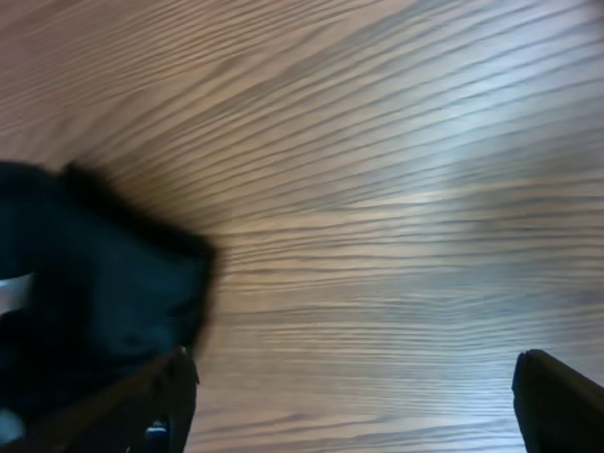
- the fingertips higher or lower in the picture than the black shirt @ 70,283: lower
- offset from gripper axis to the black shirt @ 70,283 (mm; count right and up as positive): (-226, -116)
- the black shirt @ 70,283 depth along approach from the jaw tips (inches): 8.2
